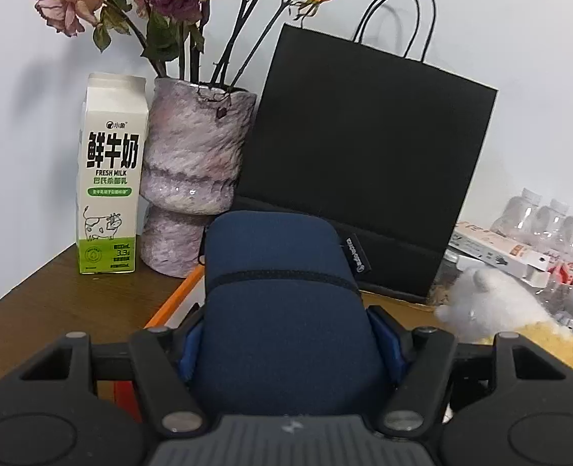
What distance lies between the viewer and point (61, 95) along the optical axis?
1.649ft

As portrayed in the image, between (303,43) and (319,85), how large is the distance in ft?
0.161

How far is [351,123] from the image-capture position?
1.262 feet

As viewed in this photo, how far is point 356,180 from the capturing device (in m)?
0.402

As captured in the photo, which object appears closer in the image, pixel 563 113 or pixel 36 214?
pixel 563 113

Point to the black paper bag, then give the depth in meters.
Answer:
(366,180), 0.401 meters

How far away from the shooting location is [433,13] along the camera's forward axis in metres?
0.422

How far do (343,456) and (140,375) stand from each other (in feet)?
0.159

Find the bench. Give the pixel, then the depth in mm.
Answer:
(17, 316), 304 mm

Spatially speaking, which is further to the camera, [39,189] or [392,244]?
[39,189]

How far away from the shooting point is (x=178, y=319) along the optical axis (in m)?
0.303

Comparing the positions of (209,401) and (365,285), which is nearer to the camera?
(209,401)

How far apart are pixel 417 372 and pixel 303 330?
44 millimetres

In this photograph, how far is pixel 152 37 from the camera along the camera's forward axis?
14.10 inches

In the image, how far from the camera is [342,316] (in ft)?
0.396

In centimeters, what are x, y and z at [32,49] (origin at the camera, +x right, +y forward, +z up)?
(-43.8, 47.8, 30.8)

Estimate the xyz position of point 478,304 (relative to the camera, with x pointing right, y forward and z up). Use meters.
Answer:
(0.107, 0.188, -0.041)

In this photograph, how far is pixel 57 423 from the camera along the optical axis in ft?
0.171

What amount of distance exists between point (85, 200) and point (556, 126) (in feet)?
2.144
